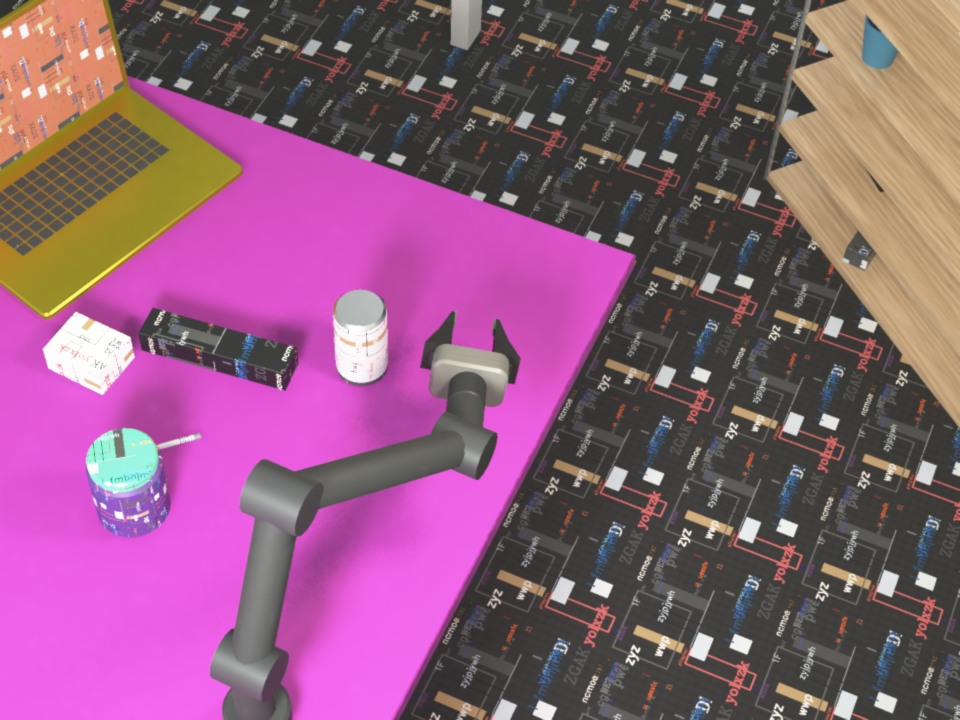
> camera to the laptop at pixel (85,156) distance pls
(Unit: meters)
2.38
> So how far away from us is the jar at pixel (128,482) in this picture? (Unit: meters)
1.94
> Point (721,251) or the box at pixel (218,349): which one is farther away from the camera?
point (721,251)
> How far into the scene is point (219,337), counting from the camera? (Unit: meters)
2.16
